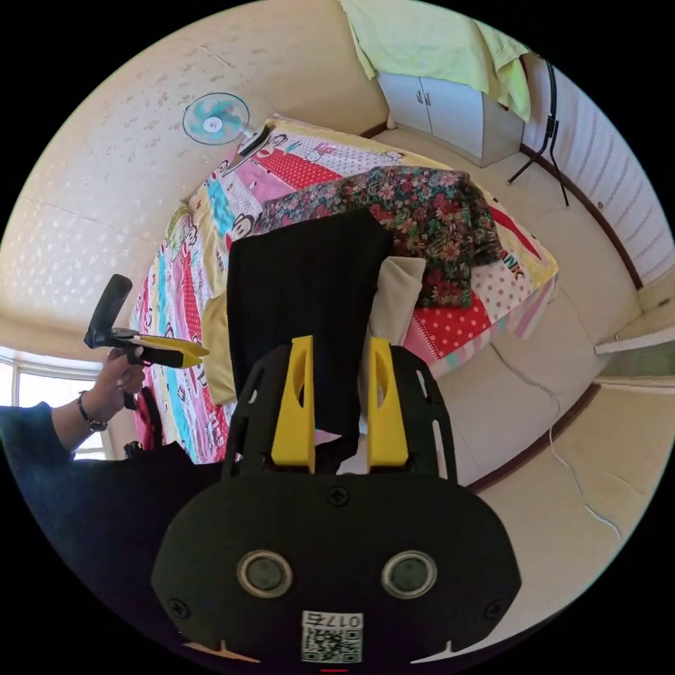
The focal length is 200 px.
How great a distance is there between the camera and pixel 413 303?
0.891 feet

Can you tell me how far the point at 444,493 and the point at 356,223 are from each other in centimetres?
31.5

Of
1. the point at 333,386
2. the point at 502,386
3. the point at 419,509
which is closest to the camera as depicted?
the point at 419,509

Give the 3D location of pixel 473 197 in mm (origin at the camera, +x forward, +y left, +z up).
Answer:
(245, -248, 268)

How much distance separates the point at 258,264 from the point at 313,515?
332 mm

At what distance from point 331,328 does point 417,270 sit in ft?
0.529

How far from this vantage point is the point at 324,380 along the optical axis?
0.258 meters

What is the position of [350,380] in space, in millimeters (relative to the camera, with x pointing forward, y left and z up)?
(252, -17, -47)

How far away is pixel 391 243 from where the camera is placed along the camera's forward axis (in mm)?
260

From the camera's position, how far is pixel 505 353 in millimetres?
704

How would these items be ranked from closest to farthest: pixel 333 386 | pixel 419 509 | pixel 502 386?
1. pixel 419 509
2. pixel 333 386
3. pixel 502 386

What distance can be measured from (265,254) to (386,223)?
8.70 inches

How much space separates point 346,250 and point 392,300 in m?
0.098

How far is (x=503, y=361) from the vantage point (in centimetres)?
70.5

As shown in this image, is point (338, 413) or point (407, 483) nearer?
point (407, 483)

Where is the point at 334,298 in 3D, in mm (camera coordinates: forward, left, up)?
(255, 5, 61)

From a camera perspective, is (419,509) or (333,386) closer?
(419,509)

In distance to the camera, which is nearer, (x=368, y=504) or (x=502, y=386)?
(x=368, y=504)

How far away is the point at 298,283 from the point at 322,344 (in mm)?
96

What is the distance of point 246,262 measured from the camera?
0.297 meters

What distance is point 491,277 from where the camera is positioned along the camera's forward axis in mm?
249

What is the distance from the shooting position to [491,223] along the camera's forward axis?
0.769 feet

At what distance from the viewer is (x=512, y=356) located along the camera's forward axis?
687mm
